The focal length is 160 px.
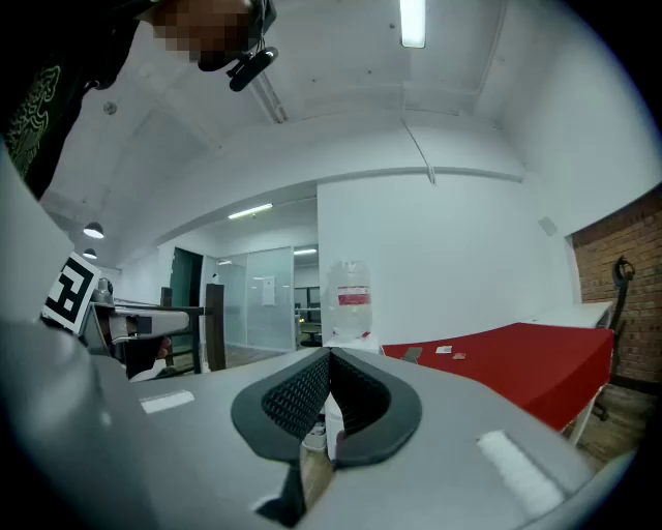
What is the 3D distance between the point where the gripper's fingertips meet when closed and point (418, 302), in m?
1.087

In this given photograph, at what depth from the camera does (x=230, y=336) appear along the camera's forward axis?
3.525 m

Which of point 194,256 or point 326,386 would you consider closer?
point 326,386

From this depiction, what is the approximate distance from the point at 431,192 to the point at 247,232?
4.214 meters

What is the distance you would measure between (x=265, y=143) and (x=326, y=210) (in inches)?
56.04

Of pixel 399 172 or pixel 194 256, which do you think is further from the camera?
pixel 194 256

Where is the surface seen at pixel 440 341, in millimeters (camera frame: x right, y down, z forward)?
(708, 463, 850)

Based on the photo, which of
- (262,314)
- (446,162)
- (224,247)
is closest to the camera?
(446,162)

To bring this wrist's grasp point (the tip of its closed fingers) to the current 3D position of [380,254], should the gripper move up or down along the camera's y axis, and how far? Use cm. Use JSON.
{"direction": "up", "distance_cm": 17.3}

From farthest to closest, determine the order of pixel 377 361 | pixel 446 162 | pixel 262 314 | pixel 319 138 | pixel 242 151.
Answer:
pixel 262 314 → pixel 242 151 → pixel 319 138 → pixel 446 162 → pixel 377 361

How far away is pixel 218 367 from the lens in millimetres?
1302

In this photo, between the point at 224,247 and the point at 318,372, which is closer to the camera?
the point at 318,372

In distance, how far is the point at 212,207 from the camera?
1.554 metres

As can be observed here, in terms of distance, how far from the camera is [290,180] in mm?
1336

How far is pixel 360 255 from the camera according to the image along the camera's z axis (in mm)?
1134

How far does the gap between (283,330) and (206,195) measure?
2.905 meters

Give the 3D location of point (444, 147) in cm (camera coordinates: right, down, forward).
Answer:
(108.7, -119.4, 107.6)

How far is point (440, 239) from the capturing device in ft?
3.357

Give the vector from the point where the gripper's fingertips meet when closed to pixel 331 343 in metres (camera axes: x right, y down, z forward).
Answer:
(0.004, 0.338, 0.688)

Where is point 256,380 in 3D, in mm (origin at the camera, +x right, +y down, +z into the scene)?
(-38, 54, 63)

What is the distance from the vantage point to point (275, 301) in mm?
3395

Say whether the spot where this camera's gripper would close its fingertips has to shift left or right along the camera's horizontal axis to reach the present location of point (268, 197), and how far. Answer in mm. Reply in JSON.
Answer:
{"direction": "left", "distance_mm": 657}

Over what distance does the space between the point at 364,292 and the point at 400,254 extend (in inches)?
18.05

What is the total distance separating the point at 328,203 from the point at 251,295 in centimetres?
324.8

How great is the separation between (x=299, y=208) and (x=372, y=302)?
11.016 ft

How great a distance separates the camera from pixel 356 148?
126.4 cm

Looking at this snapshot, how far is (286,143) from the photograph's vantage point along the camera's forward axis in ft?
4.874
